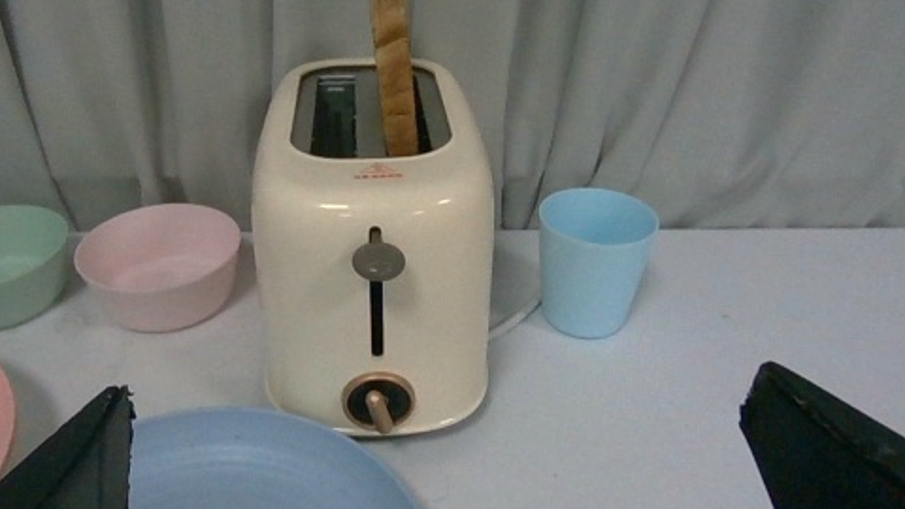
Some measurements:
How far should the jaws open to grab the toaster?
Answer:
about 120 mm
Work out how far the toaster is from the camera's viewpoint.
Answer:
about 344 mm
